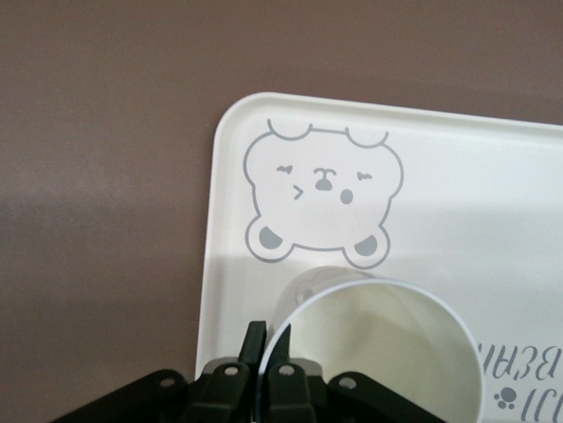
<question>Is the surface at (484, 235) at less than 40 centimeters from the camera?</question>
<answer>Yes.</answer>
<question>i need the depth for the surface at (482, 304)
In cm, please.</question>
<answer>Looks like 24.2 centimeters.</answer>
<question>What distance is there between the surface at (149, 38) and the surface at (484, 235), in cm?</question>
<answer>About 25.3 centimeters.</answer>
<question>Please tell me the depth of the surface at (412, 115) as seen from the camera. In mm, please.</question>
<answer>About 229 millimeters from the camera.</answer>
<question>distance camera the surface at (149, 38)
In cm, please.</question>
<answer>Estimated at 23.4 centimeters.</answer>
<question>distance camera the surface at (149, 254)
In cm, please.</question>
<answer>I'd say 23.4 centimeters.</answer>
